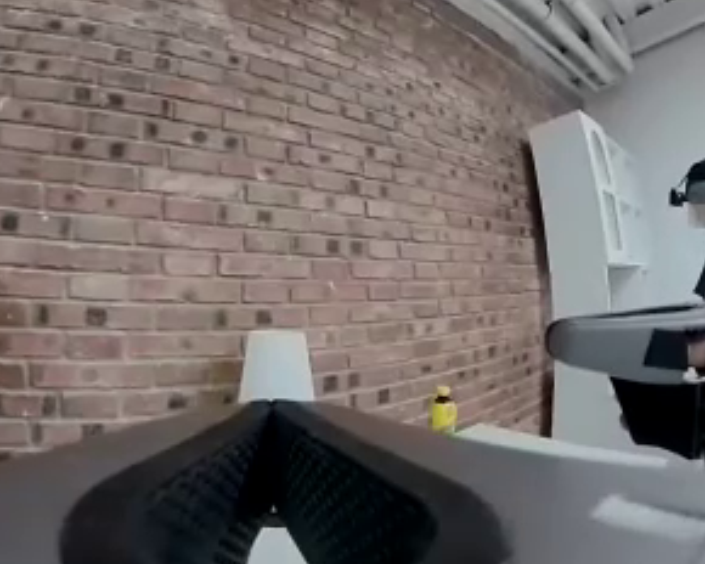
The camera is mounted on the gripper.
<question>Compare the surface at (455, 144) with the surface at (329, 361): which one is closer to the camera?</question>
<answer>the surface at (329, 361)</answer>
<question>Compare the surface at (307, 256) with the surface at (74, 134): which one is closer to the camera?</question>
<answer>the surface at (74, 134)</answer>
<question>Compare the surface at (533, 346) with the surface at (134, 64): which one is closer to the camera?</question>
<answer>the surface at (134, 64)</answer>
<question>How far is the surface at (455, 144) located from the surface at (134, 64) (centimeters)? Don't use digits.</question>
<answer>one hundred fourteen centimetres</answer>
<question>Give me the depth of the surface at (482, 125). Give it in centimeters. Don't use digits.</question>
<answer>one hundred fifty centimetres</answer>
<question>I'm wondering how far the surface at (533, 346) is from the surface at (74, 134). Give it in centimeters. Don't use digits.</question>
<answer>one hundred eighty-one centimetres</answer>
